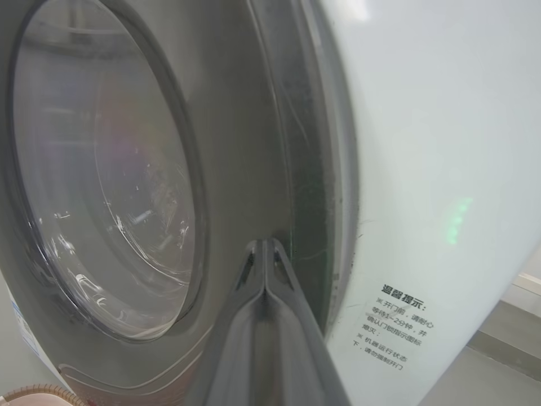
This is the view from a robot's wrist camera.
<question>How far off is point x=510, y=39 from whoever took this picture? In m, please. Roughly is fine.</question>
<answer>It's 0.10 m away.</answer>
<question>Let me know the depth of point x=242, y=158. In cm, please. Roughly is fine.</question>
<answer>About 12 cm.</answer>
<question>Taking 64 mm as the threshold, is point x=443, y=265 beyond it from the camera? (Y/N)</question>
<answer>Y</answer>
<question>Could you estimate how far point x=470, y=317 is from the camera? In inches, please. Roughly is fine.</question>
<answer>About 5 in.</answer>
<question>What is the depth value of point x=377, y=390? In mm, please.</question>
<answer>About 168 mm from the camera.</answer>
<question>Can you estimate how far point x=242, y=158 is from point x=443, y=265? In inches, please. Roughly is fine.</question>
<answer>It comes to 4 in.</answer>
